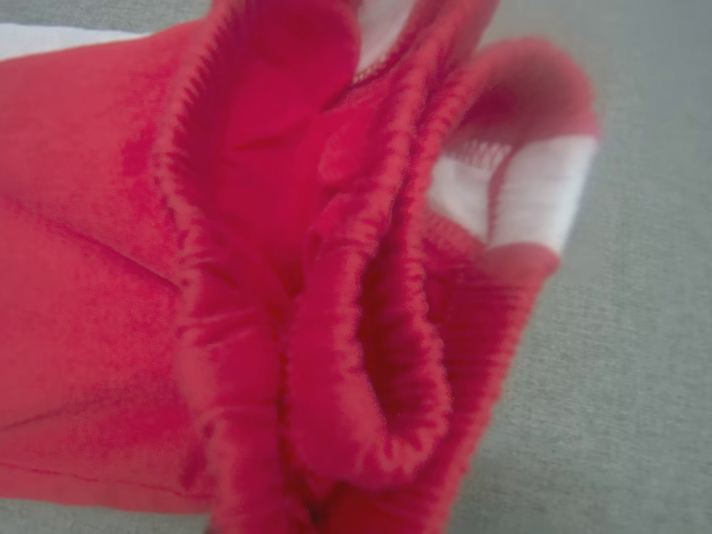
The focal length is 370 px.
Identify the one closer to the camera: point <705, 50> or point <592, 222>.
Answer:
point <592, 222>
Which sits further from the lens, point <708, 119> or point <591, 472>?
Answer:
point <708, 119>
Which of point <613, 108> and point <690, 443> is the camera farther from?
Answer:
point <613, 108>
Distance of point <607, 359> from the lens in centimeters?
Answer:
12.8
Taking depth into account, what's the distance between point <592, 222> and point <690, 443> in centimeters?
Answer:
7.8
Point <591, 472> from point <613, 108>, distance in centimeters?
Answer:
14.5
